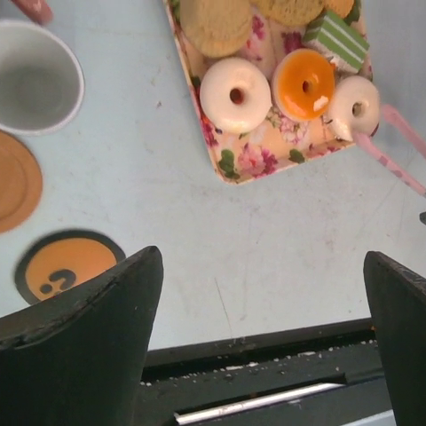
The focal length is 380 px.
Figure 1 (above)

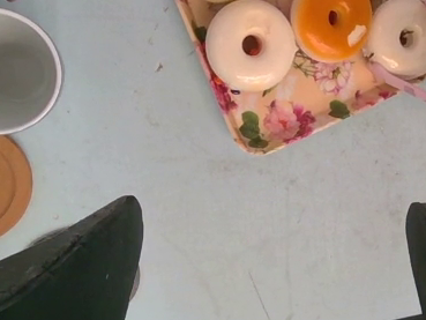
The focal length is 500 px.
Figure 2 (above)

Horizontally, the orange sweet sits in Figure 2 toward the right.
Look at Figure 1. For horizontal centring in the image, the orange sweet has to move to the left.
